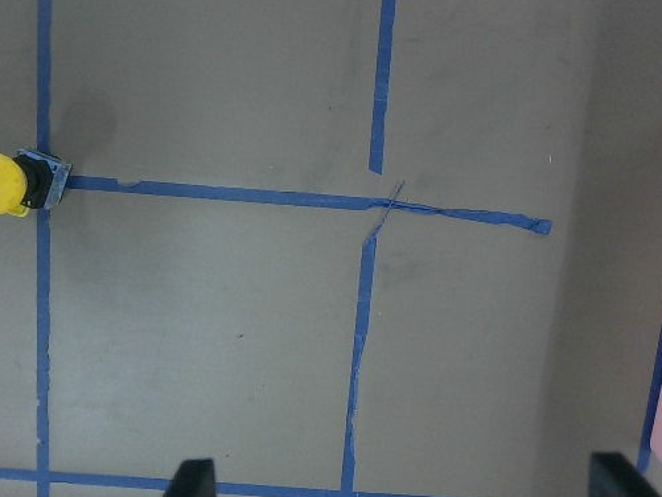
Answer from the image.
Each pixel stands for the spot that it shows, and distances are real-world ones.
Determine the distance from the spot at pixel (558, 387) to the spot at pixel (153, 151). Tell me briefly.
Answer:
Estimated: 0.356 m.
How far is the spot at pixel (558, 387) from where the picture was taken? Tell me briefly.
Answer:
Roughly 0.473 m.
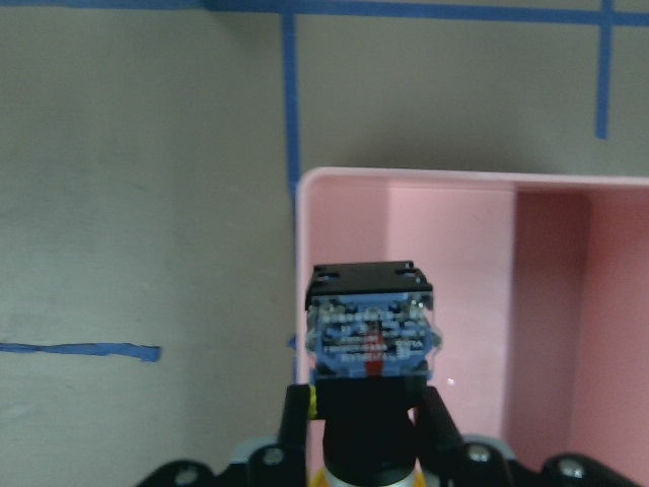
Determine the distance from the spot at pixel (451, 28) to the spot at pixel (349, 62). Tell me briefly.
Answer:
Estimated: 0.077 m.
How far is the spot at pixel (349, 62) from where the picture was taken? Tell me briefly.
Answer:
Roughly 0.332 m.
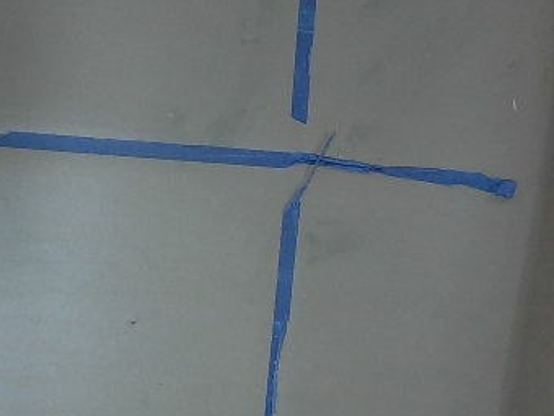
Determine the distance from the spot at pixel (494, 232) to the spot at pixel (279, 380). Tell me briefly.
Answer:
Estimated: 0.162 m.
How far is the spot at pixel (219, 12) from where the picture was taken? Tell me briefly.
Answer:
Roughly 0.441 m.
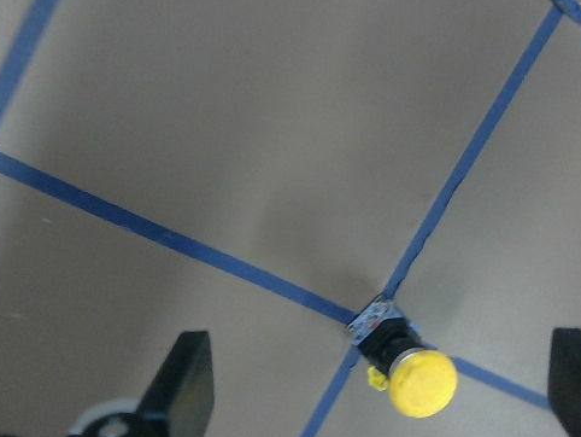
Determine the distance from the spot at pixel (36, 271) to the spot at pixel (385, 356). Tell me briefly.
Answer:
Estimated: 0.209 m.
How far is the spot at pixel (36, 271) from where the picture was taken? Tell me briefly.
Answer:
Roughly 0.332 m.
